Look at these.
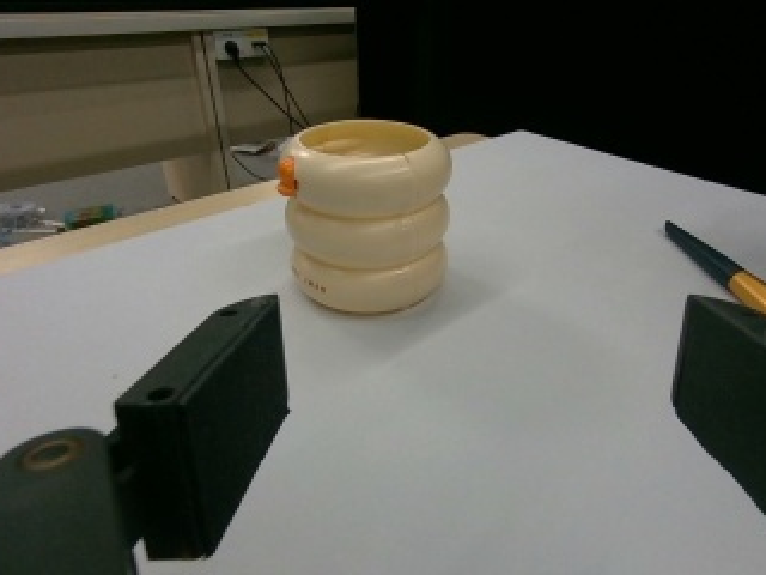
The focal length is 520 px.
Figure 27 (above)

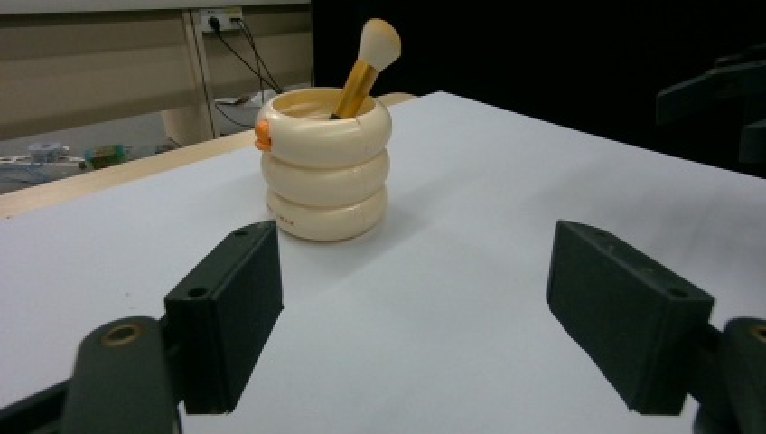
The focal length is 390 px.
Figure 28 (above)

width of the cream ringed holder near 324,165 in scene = 9.8 cm
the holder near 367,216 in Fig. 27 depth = 28.8 cm
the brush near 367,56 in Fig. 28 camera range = 29.8 cm
